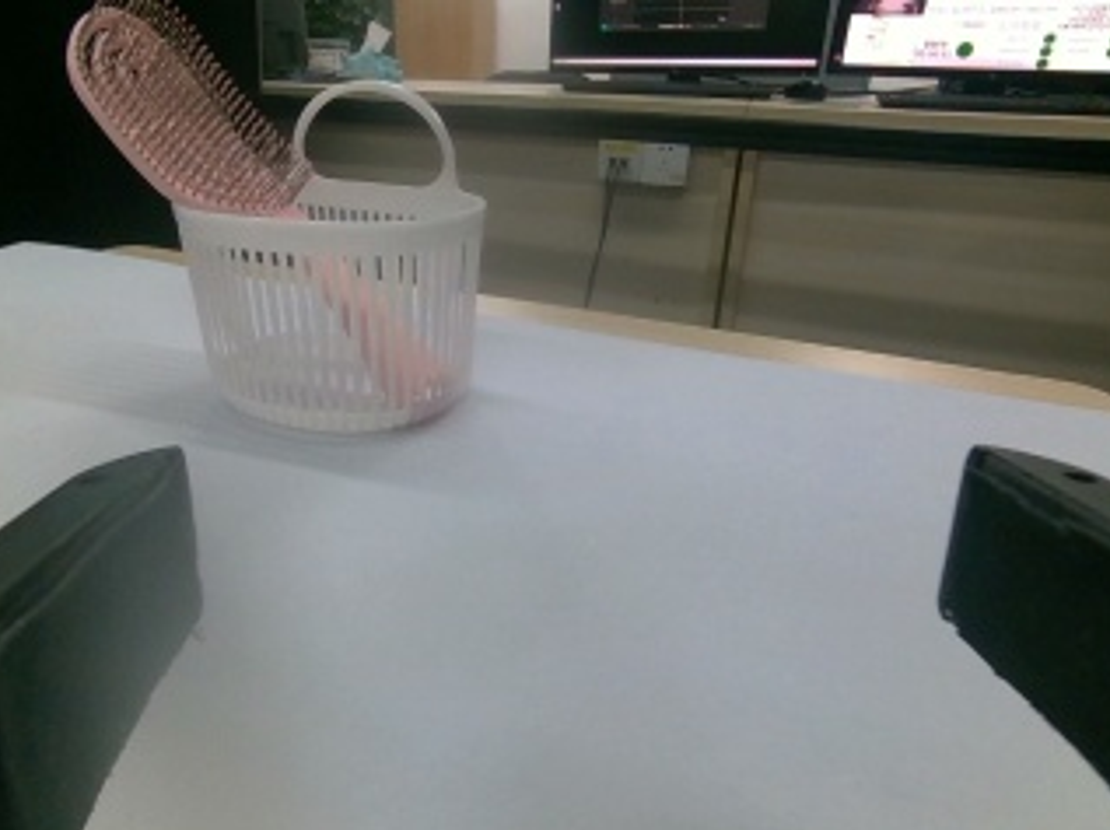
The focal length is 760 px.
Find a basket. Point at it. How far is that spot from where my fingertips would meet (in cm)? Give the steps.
Where the fingertips would meet: pixel (559, 463), depth ≈ 11.2 cm
Basket: pixel (334, 292), depth ≈ 30.4 cm
Ahead = object depth - fingertip depth = 30.4 - 11.2 = 19.2 cm
Right of the fingertips ≈ -7.5 cm
Down from the fingertips ≈ -5.7 cm
Total distance = √(ahead² + right² + down²) = √(19.2² + (-7.5)² + (-5.7)²) = 21.4 cm
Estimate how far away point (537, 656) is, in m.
0.219
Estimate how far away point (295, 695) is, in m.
0.205
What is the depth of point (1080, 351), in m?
1.325
